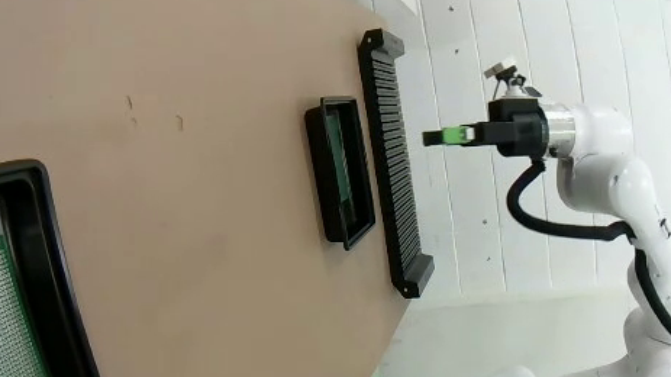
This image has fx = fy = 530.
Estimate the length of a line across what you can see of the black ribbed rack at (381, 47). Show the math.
True size ≈ 47.6 cm
Opposite edges: (377, 29), (414, 297)
Apparent size = √((414 - 377)² + (297 - 29)²) = 271 px
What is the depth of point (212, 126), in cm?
42.1
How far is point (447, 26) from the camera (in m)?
1.909
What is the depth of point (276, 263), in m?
0.523
